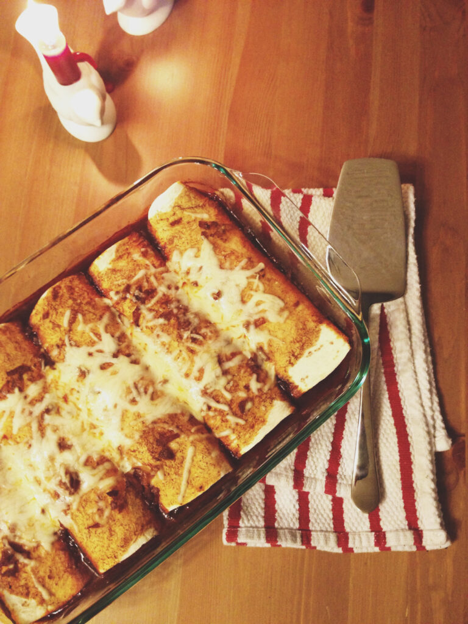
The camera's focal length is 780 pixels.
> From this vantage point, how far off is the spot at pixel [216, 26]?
26.3 inches
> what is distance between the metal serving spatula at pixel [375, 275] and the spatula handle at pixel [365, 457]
5.3 inches
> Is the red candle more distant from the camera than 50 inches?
no
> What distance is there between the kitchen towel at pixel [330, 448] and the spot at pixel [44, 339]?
8.8 inches
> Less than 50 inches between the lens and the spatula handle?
yes
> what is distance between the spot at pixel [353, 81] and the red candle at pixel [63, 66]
9.2 inches
